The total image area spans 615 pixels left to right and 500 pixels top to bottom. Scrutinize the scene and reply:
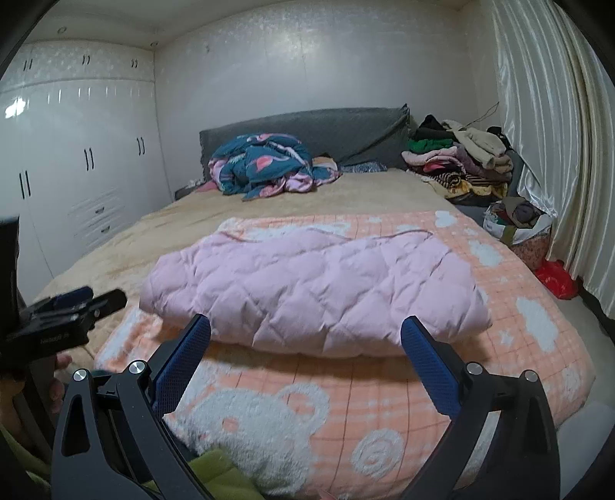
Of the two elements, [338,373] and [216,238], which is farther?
[216,238]

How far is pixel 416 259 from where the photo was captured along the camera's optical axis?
373 millimetres

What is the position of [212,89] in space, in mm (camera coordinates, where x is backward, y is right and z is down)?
(-2082, -1090, -1880)

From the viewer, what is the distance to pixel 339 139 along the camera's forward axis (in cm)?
201.8

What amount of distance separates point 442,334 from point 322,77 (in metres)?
2.540

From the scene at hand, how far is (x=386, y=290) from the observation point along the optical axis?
1.065ft

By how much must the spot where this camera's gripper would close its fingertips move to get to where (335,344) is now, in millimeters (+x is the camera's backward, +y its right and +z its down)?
(-157, 35, 82)

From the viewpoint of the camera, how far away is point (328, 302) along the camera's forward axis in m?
0.312

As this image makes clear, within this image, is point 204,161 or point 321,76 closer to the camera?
point 321,76

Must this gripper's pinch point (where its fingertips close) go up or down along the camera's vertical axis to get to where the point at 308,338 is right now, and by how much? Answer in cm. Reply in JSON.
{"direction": "down", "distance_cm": 7.5}

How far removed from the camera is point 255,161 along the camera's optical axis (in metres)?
1.401

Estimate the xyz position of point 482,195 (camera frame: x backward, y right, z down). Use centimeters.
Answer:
(-140.0, 134.5, -44.2)

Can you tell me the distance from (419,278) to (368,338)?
127 mm

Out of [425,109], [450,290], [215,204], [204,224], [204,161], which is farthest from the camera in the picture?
[204,161]

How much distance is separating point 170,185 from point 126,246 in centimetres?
218.9

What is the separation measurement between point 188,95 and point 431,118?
2.696 meters

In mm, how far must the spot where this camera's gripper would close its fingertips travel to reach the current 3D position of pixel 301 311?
181

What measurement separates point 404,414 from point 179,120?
3.238m

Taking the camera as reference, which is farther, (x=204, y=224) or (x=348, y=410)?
(x=204, y=224)

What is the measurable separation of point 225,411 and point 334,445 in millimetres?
157

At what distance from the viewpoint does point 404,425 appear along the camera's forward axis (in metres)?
0.216

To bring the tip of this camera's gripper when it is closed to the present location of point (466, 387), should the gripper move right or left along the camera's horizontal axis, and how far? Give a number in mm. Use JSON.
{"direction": "right", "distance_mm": 55}

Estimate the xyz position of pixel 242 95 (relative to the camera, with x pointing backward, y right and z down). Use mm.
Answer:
(-2105, -709, -1727)

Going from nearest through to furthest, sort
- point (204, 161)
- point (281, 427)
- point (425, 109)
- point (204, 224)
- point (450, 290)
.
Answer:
point (281, 427) < point (450, 290) < point (204, 224) < point (425, 109) < point (204, 161)

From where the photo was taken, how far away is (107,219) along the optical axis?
5.762ft

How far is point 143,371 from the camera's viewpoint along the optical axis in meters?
0.064

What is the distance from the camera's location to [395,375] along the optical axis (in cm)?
28.6
